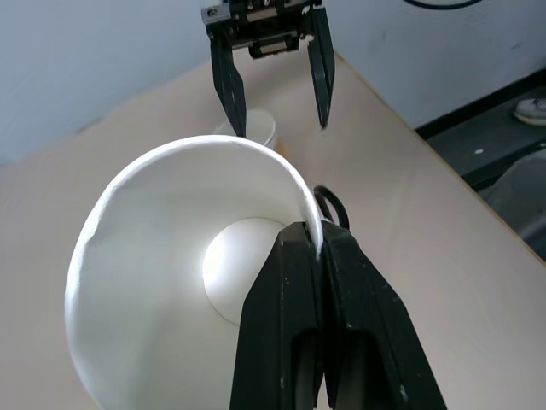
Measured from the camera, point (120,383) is 8.4 cm away.
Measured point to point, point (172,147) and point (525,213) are 47.8 cm apart.
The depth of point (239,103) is 24.8 cm.
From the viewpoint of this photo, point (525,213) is 41.7 cm away.
